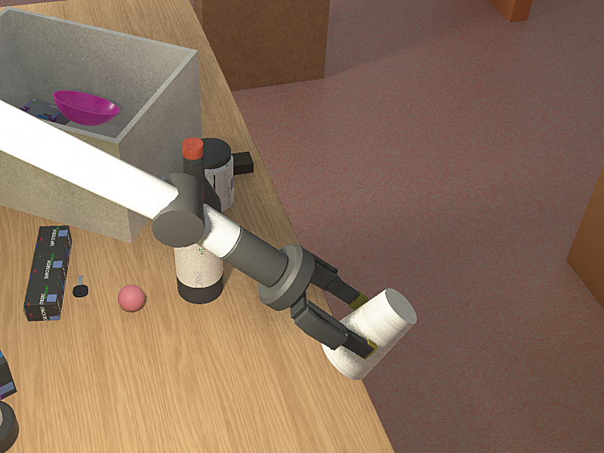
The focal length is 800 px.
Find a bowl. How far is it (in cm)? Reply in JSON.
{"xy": [86, 105], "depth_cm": 151.3}
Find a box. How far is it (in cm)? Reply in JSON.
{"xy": [48, 274], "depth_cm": 128.6}
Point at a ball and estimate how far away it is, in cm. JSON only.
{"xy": [130, 297], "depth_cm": 126.2}
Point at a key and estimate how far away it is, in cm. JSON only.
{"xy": [80, 288], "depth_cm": 131.6}
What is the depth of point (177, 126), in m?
1.462
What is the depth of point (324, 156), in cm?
296.5
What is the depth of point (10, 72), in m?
1.588
